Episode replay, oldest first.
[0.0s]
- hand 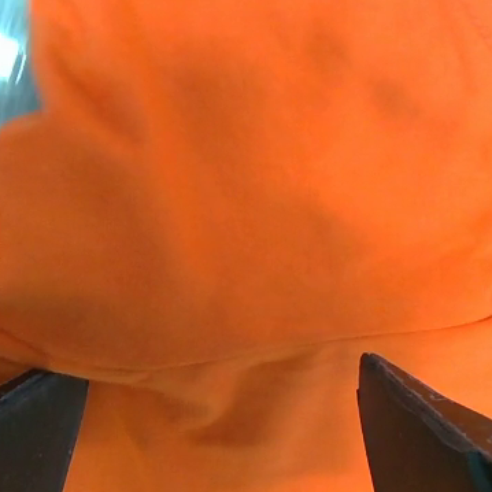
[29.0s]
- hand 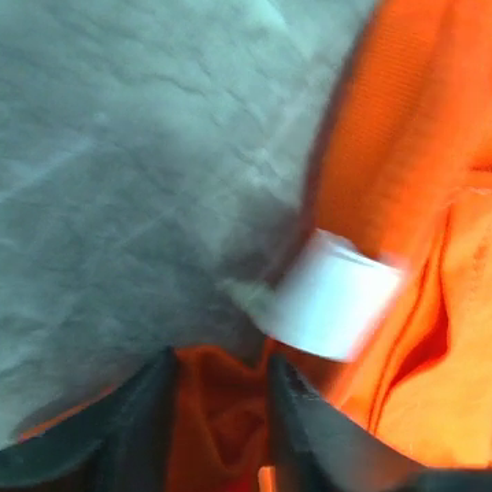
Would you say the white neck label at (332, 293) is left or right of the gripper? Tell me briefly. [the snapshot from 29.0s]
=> Right!
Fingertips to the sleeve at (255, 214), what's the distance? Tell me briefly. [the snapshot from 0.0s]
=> Around 4.3 centimeters, I'd say.
